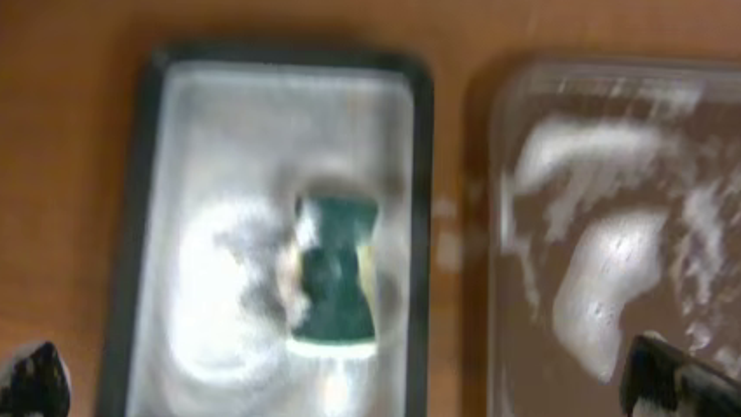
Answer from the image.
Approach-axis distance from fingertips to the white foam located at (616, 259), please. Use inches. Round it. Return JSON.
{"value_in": 9}
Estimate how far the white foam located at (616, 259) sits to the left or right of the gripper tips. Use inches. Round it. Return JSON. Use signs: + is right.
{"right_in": 7}
